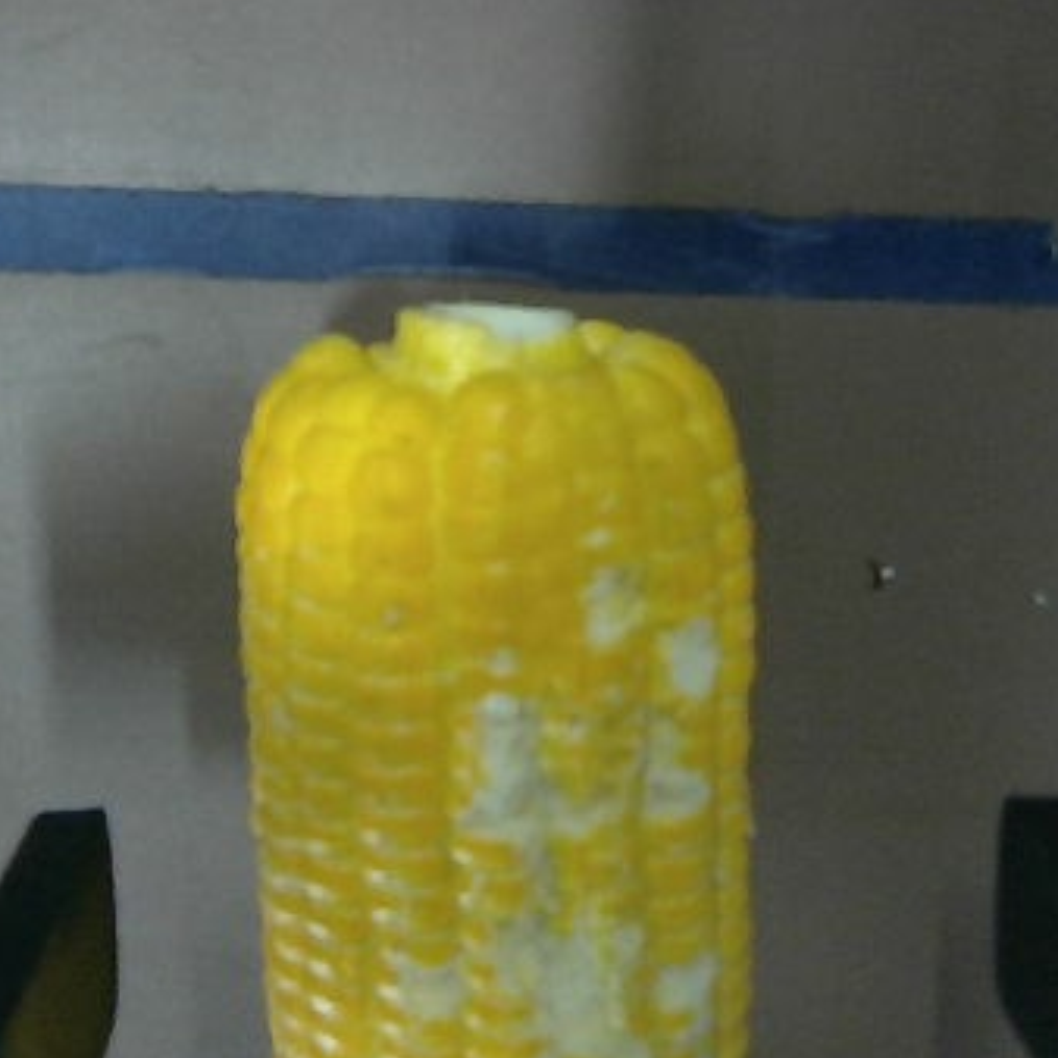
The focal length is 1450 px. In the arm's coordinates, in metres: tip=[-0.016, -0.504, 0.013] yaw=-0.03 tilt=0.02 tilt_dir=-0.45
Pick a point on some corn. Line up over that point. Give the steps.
Corn: pixel (496, 502)
Spot straight below the gripper: (544, 839)
Offset right in the picture: about -0.006 m
Offset up in the picture: about 0.046 m
Picture right, in the arm's axes = (cos(yaw), sin(yaw)) = (cos(-0.03), sin(-0.03)) = (1.000, -0.030)
Picture up, in the arm's axes = (-sin(yaw), cos(yaw)) = (0.030, 1.000)
Move = offset right * picture right + offset up * picture up = -0.006 * (1.000, -0.030) + 0.046 * (0.030, 1.000) = (-0.005, 0.046) m
Target = tip + move = (-0.016, -0.504) + (-0.005, 0.046) = (-0.021, -0.458) m
Length of the move = sqrt((-0.005)^2 + 0.046^2) = 0.046 m
Lined up before the move (within 0.02 m)? 0.046 >= 0.02, so no
